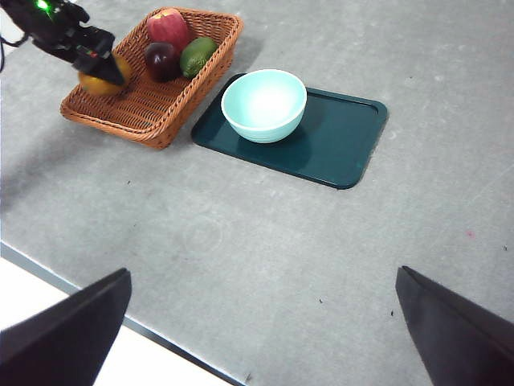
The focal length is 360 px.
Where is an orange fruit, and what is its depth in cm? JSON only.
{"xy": [101, 83], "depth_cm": 56.4}
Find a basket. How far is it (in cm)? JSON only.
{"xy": [152, 104], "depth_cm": 60.7}
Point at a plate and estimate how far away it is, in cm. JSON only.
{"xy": [336, 137], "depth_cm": 51.9}
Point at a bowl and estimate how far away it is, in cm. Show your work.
Position in the image: (263, 104)
Endpoints: (232, 128), (301, 80)
Size in the image = sqrt((301 - 232)^2 + (128 - 80)^2) = 84 px
Actual size ≈ 12.1 cm
Distance from the camera = focal length * actual size / size in the image = 360 * 12.1 / 84 = 51.9 cm
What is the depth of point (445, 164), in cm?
47.2
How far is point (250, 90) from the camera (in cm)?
53.4
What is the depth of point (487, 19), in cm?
61.9
